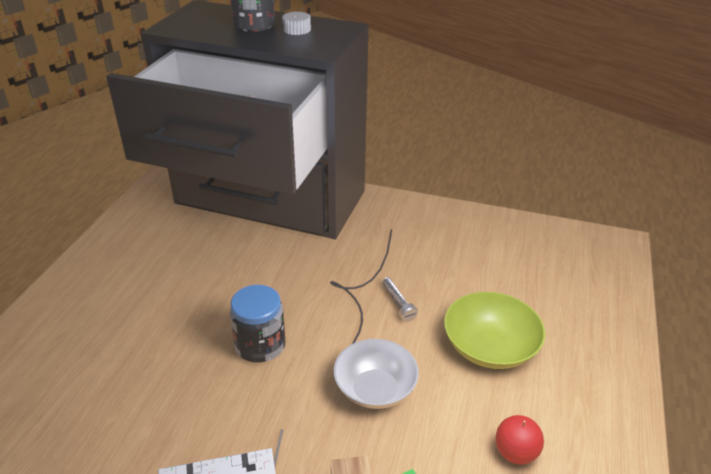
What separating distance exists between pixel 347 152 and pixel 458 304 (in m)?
0.344

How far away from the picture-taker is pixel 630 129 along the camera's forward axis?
2.962 metres

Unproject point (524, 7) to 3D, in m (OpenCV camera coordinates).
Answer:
(0.808, -1.094, 3.155)

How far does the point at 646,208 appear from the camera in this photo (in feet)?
8.171

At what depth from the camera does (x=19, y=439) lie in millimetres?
893

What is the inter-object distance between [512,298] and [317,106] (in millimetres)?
438

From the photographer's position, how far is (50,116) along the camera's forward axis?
300.1cm

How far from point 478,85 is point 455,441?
2657mm

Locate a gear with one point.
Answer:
[296, 23]

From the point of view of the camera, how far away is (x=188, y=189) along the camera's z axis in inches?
50.07

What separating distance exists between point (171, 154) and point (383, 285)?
0.414m

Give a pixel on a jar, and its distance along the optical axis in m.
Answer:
[258,323], 0.949 m

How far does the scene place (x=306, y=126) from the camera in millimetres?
1030

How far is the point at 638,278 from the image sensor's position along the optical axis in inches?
45.82

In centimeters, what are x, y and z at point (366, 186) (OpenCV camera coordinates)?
(2.4, -10.6, 138.0)

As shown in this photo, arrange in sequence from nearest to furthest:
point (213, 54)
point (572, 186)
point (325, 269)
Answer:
1. point (325, 269)
2. point (213, 54)
3. point (572, 186)

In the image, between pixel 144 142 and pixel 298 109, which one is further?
pixel 144 142

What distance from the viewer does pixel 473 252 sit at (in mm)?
1213
